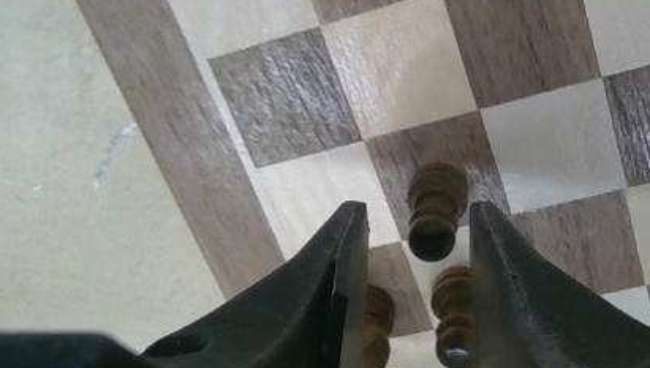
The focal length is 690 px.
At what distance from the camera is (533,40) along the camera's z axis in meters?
0.152

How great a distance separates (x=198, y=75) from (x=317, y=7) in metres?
0.035

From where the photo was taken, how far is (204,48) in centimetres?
17.0

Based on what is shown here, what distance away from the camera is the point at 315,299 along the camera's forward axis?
0.093m

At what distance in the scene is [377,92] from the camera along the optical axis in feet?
0.544

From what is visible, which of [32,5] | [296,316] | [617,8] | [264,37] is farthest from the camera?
[32,5]

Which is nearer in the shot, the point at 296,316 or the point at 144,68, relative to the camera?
the point at 296,316

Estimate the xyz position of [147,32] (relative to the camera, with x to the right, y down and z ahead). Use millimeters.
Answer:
(-42, -37, 171)

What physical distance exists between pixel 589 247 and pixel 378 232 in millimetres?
56

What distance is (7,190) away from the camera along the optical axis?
0.233 metres

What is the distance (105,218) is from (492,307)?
0.535 ft

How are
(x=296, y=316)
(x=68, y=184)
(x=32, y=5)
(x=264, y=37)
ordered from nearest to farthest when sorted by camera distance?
(x=296, y=316), (x=264, y=37), (x=32, y=5), (x=68, y=184)

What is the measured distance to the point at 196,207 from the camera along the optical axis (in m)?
0.192

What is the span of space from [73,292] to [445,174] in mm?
144

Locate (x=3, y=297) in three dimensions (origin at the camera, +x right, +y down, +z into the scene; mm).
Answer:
(-108, 38, 254)

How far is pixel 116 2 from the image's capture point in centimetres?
16.9

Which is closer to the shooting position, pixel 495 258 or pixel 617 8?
pixel 495 258

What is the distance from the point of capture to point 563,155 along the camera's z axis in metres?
0.163

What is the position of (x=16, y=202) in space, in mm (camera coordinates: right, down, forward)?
(-96, 6, 234)

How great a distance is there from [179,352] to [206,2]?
0.108 m

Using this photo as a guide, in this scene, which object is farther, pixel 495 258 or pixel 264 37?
pixel 264 37

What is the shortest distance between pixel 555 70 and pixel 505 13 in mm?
18

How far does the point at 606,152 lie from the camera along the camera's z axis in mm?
160
